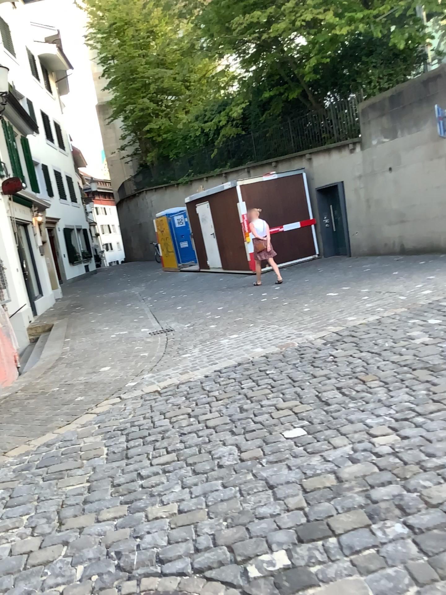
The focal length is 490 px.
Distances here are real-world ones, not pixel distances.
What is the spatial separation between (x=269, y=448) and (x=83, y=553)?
3.91 feet

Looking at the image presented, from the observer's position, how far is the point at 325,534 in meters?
2.00

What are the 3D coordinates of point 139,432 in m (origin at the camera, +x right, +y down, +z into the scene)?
(-0.61, 1.04, 3.62)

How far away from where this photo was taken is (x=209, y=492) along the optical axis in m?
2.56

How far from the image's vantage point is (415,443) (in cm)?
261

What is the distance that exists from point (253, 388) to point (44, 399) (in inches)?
83.3

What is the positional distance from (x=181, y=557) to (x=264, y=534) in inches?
14.1

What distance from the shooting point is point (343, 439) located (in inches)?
112

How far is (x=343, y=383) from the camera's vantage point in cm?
382

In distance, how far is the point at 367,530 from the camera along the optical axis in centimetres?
198

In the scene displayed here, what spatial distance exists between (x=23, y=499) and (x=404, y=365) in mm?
2921

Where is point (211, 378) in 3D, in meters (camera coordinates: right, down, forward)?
(-0.10, 0.82, 4.62)

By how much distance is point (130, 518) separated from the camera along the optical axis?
244 centimetres

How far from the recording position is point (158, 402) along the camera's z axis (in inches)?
167

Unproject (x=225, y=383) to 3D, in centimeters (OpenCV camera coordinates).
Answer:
(3, 83, 441)

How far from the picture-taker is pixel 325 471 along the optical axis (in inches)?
98.9

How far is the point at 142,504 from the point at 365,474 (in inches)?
45.1
